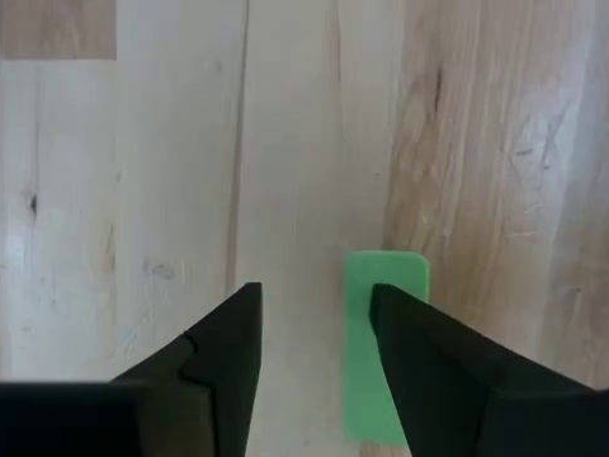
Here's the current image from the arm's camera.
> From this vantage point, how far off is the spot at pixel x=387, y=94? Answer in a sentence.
It's roughly 105 millimeters from the lens.
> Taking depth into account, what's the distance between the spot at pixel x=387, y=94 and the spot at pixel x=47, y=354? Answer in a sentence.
It's about 141 millimeters.
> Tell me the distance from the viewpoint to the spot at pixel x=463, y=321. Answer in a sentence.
That's 110 millimeters.
